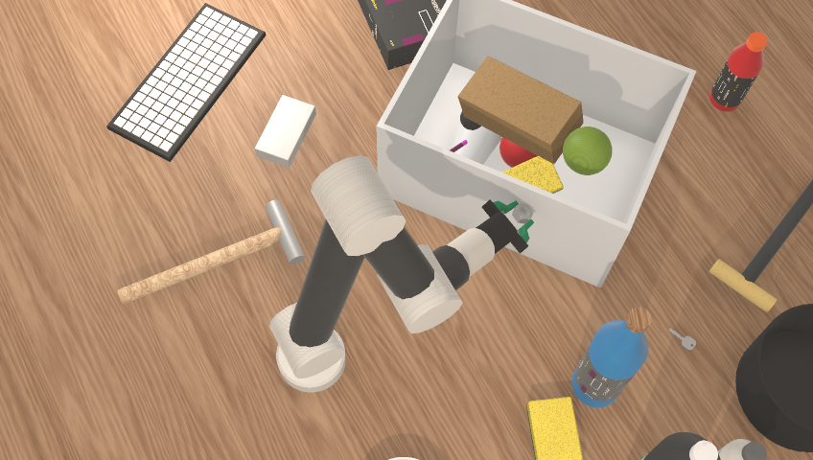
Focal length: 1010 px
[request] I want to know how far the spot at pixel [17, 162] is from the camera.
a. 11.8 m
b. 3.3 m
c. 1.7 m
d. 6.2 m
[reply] c. 1.7 m
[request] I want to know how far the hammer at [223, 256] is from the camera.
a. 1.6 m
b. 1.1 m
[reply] a. 1.6 m
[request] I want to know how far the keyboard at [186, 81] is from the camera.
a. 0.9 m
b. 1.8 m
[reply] b. 1.8 m
